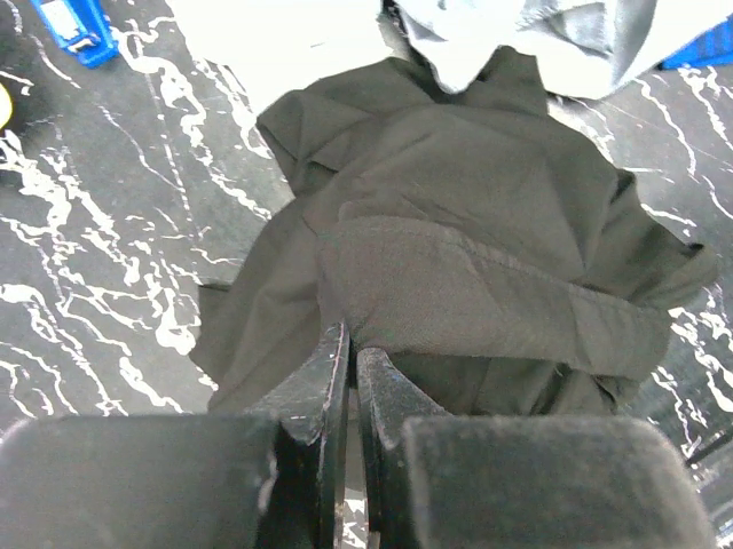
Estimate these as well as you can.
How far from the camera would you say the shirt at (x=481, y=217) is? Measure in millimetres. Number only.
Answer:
229
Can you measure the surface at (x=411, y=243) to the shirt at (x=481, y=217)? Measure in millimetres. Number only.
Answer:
95
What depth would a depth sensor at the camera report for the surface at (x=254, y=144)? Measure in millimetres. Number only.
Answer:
353
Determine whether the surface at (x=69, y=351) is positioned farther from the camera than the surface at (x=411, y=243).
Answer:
Yes
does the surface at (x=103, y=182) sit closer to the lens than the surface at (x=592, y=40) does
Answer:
No
